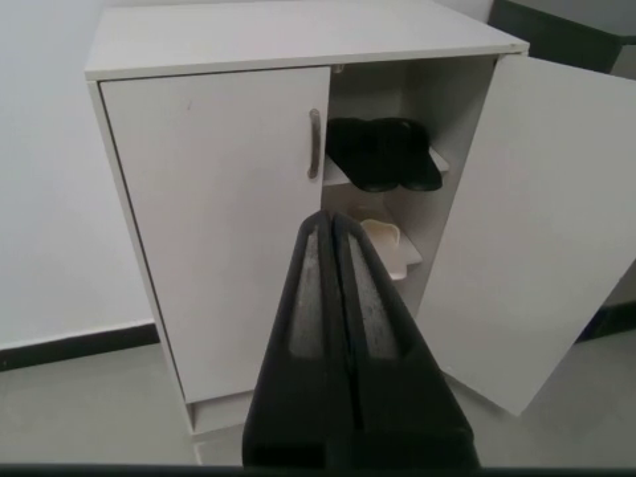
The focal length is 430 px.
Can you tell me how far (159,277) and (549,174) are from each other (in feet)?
1.996

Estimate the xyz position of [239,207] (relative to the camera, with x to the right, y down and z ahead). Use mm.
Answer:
(-114, -45, 615)

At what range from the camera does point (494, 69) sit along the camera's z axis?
2.076 ft

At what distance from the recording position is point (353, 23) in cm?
63.4

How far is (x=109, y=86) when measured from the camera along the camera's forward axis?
1.504ft

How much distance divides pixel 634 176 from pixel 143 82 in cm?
64.4

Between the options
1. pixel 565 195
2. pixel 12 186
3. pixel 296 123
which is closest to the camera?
pixel 296 123

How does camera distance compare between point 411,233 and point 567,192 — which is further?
point 411,233

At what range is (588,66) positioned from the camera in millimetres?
707

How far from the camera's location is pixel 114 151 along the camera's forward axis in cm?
49.5

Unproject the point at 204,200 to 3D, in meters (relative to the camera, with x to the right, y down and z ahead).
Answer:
(-0.157, -0.052, 0.590)

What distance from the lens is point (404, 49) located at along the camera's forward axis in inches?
21.52

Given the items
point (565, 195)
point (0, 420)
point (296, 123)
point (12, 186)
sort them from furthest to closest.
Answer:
point (0, 420), point (12, 186), point (565, 195), point (296, 123)

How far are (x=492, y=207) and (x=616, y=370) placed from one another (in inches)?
34.29

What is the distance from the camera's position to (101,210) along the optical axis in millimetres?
888

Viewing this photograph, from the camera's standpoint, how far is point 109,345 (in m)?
1.125

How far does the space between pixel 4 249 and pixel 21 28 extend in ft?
1.516

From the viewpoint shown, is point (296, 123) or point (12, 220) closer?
point (296, 123)

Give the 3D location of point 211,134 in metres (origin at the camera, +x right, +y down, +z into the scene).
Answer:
(-0.133, -0.129, 0.532)

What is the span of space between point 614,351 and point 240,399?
1.098m

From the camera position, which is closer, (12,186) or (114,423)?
(12,186)

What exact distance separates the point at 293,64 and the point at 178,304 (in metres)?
0.414

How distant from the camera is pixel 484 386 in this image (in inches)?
37.93
